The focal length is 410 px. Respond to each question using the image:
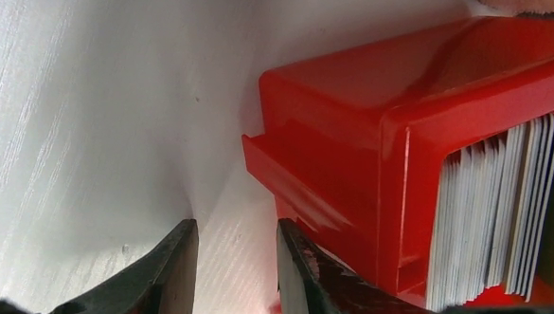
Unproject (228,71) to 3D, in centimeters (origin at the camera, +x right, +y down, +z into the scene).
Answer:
(-1.6, -2.8, 13.3)

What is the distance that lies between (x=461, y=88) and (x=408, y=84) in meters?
0.02

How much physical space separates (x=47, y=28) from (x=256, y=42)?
61 mm

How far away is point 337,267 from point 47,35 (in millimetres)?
95

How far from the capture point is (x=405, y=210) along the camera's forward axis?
78mm

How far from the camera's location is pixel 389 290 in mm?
87

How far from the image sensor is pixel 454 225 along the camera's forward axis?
107 millimetres

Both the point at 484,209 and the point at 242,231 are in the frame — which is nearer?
the point at 484,209

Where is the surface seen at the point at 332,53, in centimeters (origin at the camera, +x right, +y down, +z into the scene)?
(1.9, -3.6, 14.9)

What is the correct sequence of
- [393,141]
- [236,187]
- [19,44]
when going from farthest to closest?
[236,187], [19,44], [393,141]

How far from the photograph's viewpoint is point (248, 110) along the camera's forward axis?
0.14 meters

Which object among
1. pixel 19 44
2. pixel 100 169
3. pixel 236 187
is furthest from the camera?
pixel 236 187

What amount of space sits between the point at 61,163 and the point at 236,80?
6.1cm

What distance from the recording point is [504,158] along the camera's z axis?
10.6 centimetres

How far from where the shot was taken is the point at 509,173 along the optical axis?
0.11 metres

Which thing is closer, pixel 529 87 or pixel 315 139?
pixel 529 87

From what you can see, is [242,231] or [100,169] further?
[242,231]

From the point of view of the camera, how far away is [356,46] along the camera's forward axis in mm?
152

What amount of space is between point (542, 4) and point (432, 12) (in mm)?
35

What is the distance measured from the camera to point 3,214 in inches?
4.51

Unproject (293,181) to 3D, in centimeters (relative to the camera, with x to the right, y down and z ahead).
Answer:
(0.4, 0.7, 11.4)

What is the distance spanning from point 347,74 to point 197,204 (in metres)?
0.07

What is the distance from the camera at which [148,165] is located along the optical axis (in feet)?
0.43
